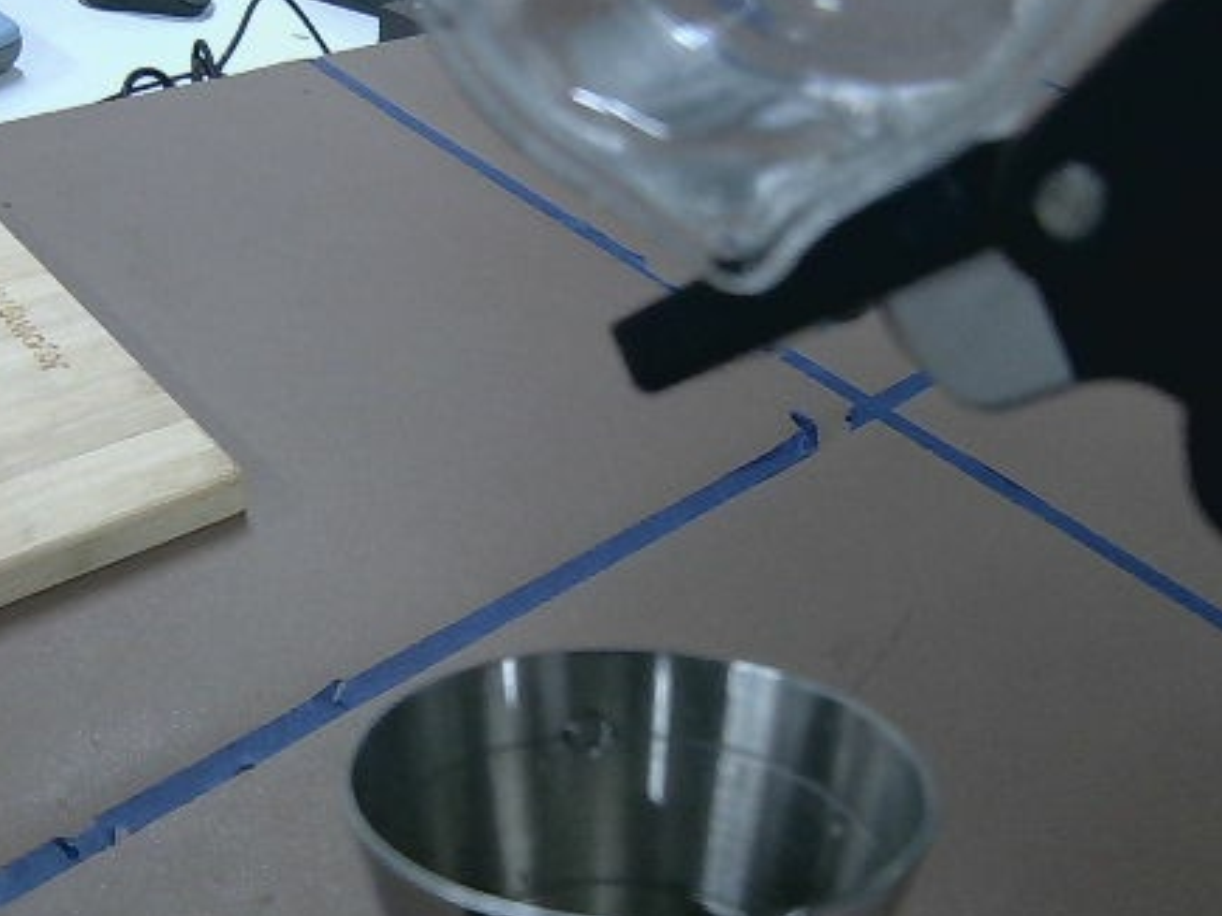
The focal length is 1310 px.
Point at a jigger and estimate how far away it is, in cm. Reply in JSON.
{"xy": [647, 855], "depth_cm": 11.8}
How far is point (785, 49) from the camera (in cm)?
10.7
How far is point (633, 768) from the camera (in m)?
0.118
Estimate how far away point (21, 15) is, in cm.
100.6
